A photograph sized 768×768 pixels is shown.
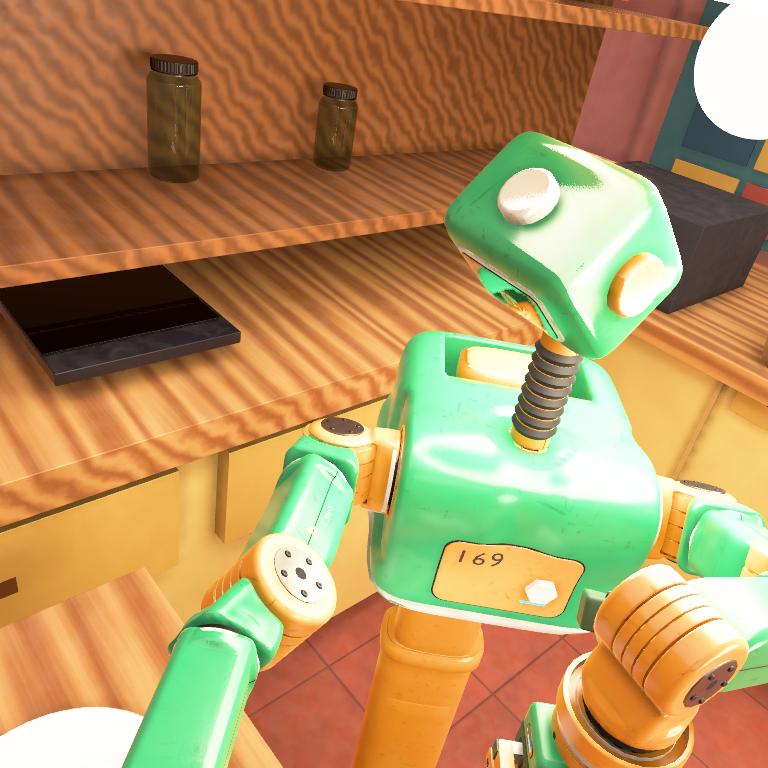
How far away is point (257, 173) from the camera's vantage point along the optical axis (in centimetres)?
158.7

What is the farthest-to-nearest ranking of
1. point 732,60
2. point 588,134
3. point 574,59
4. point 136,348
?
1. point 588,134
2. point 574,59
3. point 136,348
4. point 732,60

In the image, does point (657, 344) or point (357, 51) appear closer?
point (357, 51)

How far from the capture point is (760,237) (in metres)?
2.135

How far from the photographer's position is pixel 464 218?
1.742 ft

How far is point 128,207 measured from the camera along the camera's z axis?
1.284m

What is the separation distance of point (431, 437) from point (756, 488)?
5.411 feet

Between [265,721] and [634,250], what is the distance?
1.668 metres

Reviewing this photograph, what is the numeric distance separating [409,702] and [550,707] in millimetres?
756

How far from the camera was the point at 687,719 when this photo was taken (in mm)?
345

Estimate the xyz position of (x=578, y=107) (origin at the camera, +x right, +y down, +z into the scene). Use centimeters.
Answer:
(67.5, -96.0, 240.1)

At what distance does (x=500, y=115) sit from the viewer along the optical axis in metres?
2.158

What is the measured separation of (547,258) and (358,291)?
1.294m

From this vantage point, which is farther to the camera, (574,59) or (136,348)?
(574,59)

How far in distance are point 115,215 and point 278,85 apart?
1.915 ft

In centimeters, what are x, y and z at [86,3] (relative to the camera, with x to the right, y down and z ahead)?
(-54.5, -69.8, 126.7)

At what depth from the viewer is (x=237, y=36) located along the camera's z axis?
1483 millimetres

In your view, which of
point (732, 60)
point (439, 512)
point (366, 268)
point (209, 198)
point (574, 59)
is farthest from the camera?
point (574, 59)

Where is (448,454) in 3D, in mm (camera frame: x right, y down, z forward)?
(59, 64, 631)

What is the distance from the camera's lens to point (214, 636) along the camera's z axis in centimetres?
39.6

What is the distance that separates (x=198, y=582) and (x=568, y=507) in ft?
3.540

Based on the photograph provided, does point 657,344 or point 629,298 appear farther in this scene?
point 657,344

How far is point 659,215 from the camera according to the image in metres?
0.472
